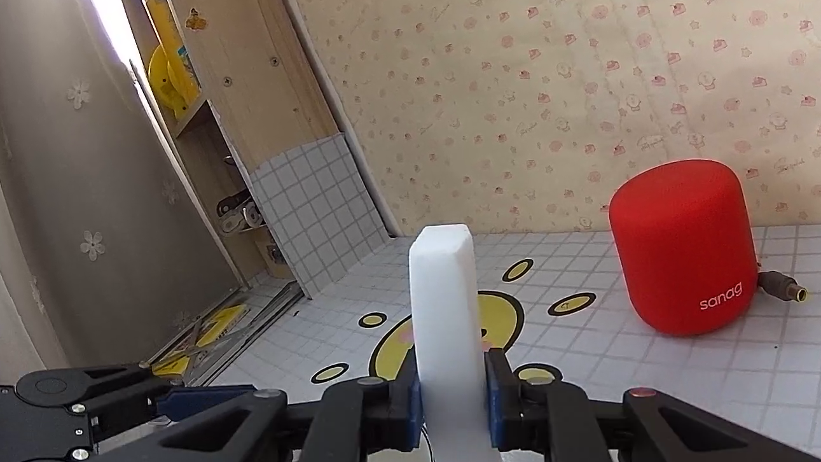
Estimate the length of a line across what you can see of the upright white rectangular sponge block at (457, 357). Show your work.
True size: about 1.6 cm
Edge pixels: (418, 364), (484, 354)
Size in the image = sqrt((484 - 418)^2 + (364 - 354)^2) = 67 px
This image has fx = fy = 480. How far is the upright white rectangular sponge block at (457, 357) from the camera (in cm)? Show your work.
Depth = focal length * true size / size in the image = 480 * 1.6 / 67 = 11.5 cm
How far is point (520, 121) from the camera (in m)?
0.394
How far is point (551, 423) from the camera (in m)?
0.079
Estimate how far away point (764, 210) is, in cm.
29.3
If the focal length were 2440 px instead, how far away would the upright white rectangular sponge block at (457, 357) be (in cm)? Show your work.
Depth = focal length * true size / size in the image = 2440 * 1.6 / 67 = 58.3 cm
